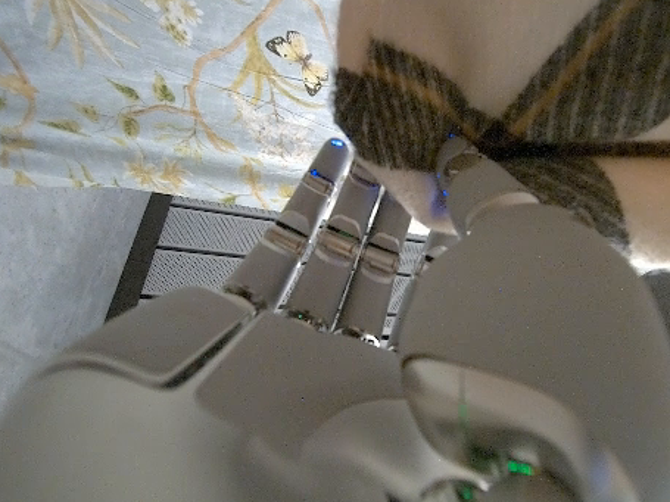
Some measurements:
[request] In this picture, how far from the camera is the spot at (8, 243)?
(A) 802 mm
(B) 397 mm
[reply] A
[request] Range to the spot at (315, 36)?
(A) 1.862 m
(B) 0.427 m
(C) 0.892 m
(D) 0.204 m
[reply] B
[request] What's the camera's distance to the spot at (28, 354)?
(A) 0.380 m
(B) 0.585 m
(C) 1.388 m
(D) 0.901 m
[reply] D
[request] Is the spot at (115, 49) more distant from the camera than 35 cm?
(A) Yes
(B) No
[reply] A
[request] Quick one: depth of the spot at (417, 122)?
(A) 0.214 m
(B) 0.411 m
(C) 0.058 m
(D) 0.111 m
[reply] D
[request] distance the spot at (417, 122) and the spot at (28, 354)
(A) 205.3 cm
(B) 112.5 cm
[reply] B
